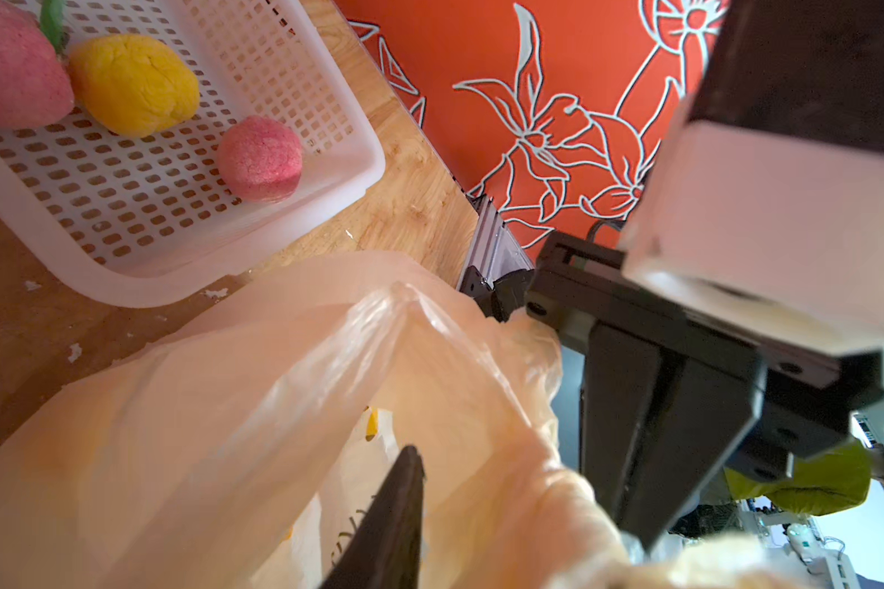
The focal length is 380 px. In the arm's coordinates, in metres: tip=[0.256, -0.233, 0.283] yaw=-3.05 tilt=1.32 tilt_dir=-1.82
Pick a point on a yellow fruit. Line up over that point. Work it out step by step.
Yellow fruit: at (134, 84)
Spot straight below the gripper: (119, 529)
Offset right in the image ≈ -0.120 m (measured parallel to the ground, though from here the point appears right of the landing spot)
Offset up in the image ≈ 0.220 m
Image right, in the arm's axes = (cos(yaw), sin(yaw)) = (cos(-3.05), sin(-3.05)) = (-0.996, -0.091)
Image up, in the arm's axes = (-sin(yaw), cos(yaw)) = (0.091, -0.996)
Move = offset right × image right + offset up × image up = -0.120 × (-0.996, -0.091) + 0.220 × (0.091, -0.996) = (0.140, -0.208) m
Goal = tip + move = (0.256, -0.233) + (0.140, -0.208) = (0.396, -0.441) m
Length of the move = √(0.140² + (-0.208)²) = 0.251 m
Lined up to begin with (within 0.02 m)? 0.251 ≥ 0.02, so no
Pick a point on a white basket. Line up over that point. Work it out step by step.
White basket: at (127, 214)
Spot straight below the gripper: (119, 529)
Offset right in the image ≈ -0.082 m (measured parallel to the ground, though from here the point appears right of the landing spot)
Offset up in the image ≈ 0.170 m
Image right, in the arm's axes = (cos(yaw), sin(yaw)) = (cos(-3.05), sin(-3.05)) = (-0.996, -0.091)
Image up, in the arm's axes = (-sin(yaw), cos(yaw)) = (0.091, -0.996)
Move = offset right × image right + offset up × image up = -0.082 × (-0.996, -0.091) + 0.170 × (0.091, -0.996) = (0.097, -0.162) m
Goal = tip + move = (0.256, -0.233) + (0.097, -0.162) = (0.353, -0.395) m
Length of the move = √(0.097² + (-0.162)²) = 0.189 m
Lined up to begin with (within 0.02 m)? 0.189 ≥ 0.02, so no
